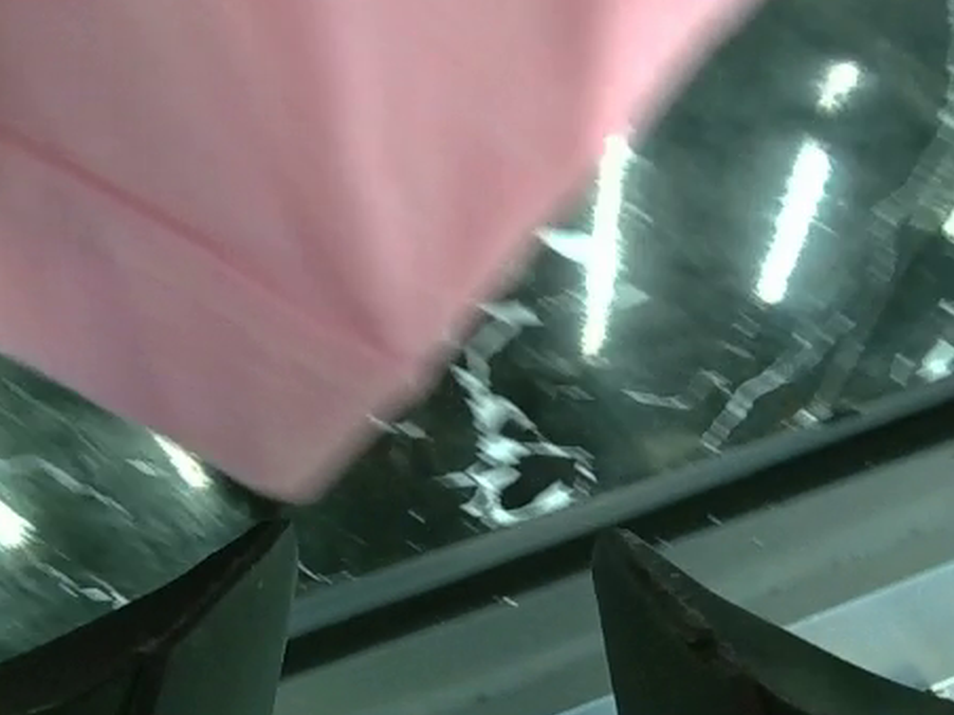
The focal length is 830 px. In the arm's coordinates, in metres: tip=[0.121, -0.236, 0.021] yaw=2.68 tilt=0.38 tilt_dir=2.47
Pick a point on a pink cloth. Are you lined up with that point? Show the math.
Pink cloth: pixel (218, 170)
Where the gripper would land: (416, 477)
Error right in the image ≈ -0.022 m
Error up in the image ≈ 0.075 m
Image right, in the arm's axes = (cos(yaw), sin(yaw)) = (cos(2.68), sin(2.68)) = (-0.895, 0.445)
Image up, in the arm's axes = (-sin(yaw), cos(yaw)) = (-0.445, -0.895)
Move = error right × image right + error up × image up = -0.022 × (-0.895, 0.445) + 0.075 × (-0.445, -0.895) = (-0.014, -0.077) m
New position = tip + move = (0.121, -0.236) + (-0.014, -0.077) = (0.107, -0.313) m
Distance to move = √((-0.014)² + (-0.077)²) = 0.078 m
Lined up (within 0.02 m)? 0.078 ≥ 0.02, so no
